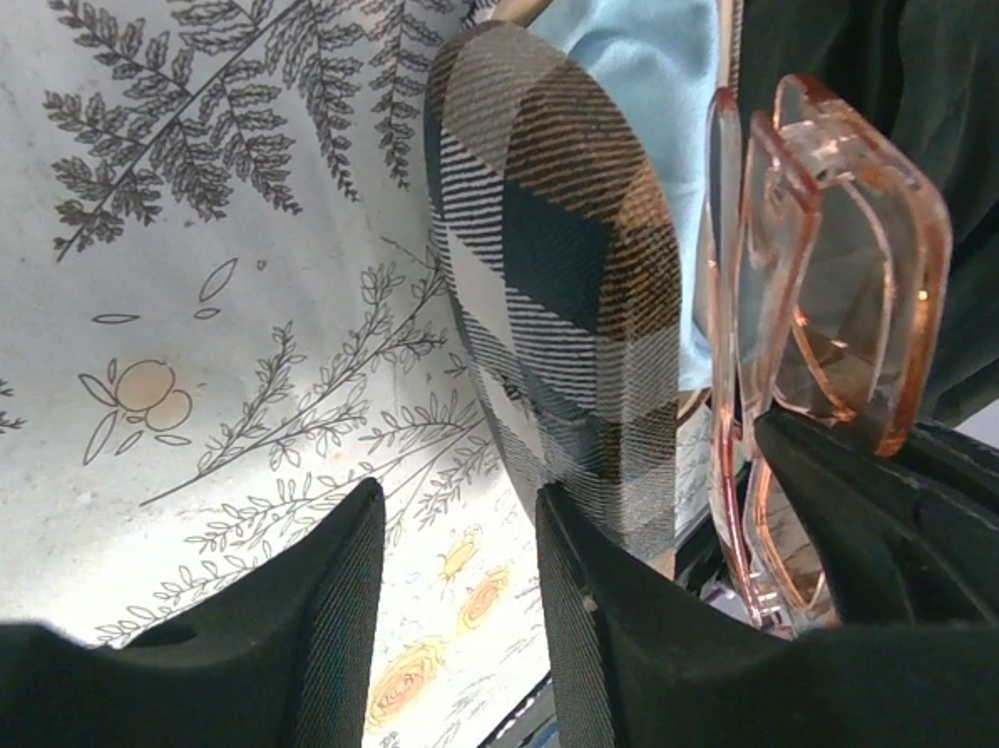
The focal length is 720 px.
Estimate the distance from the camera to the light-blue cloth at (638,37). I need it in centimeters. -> ~15.0cm.
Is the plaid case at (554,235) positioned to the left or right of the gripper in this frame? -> Right.
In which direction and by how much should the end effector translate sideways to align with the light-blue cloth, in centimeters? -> Right: 3.7cm.
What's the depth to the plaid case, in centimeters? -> ~10.3cm.
